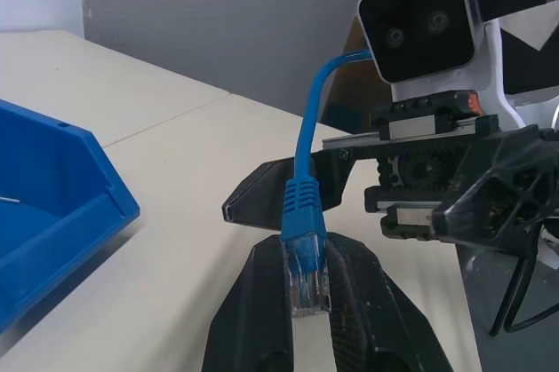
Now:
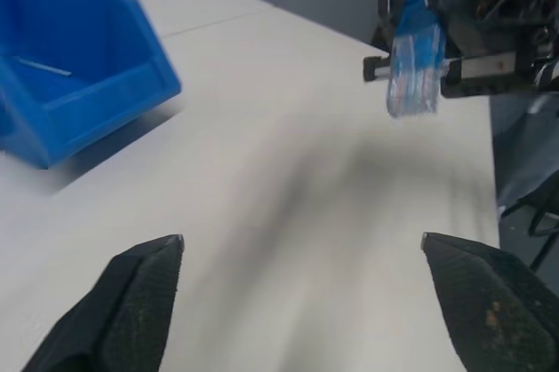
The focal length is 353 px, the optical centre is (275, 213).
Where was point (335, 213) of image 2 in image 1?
[306, 327]
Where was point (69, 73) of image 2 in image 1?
[20, 201]
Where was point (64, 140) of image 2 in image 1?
[9, 303]
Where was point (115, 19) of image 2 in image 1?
[69, 153]
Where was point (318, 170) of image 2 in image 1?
hidden
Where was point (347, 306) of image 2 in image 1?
out of view
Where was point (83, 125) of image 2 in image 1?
[31, 280]
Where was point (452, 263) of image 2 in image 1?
on the gripper
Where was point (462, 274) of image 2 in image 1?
on the gripper
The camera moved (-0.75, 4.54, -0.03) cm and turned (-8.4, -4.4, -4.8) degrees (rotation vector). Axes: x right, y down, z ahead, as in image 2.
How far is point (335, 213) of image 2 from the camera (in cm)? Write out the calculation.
Same point in image 1: (306, 327)
Lens distortion: small
Corrected for the turn = (306, 327) rotated by (8.4, 4.4, 4.8) degrees = (325, 276)
Shift in y = 276 − 213 = 63 px
Pixels from centre = 276 − 213 = 63 px
Depth = (focal length × move down − pixels from centre × move ahead) ÷ shift = (353 × 4.54 − 63 × (-0.03)) ÷ 63 = (1602.62 − (-1.89)) ÷ 63 = 1604.51 ÷ 63 = 25.5 cm
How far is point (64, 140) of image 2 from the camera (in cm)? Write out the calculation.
Same point in image 1: (9, 303)
Lens distortion: small
Corrected for the turn = (9, 303) rotated by (8.4, 4.4, 4.8) degrees = (50, 227)
Shift in y = 227 − 140 = 87 px
Pixels from centre = 227 − 213 = 14 px
Depth = (focal length × move down − pixels from centre × move ahead) ÷ shift = (353 × 4.54 − 14 × (-0.03)) ÷ 87 = (1602.62 − (-0.42)) ÷ 87 = 1603.04 ÷ 87 = 18.4 cm
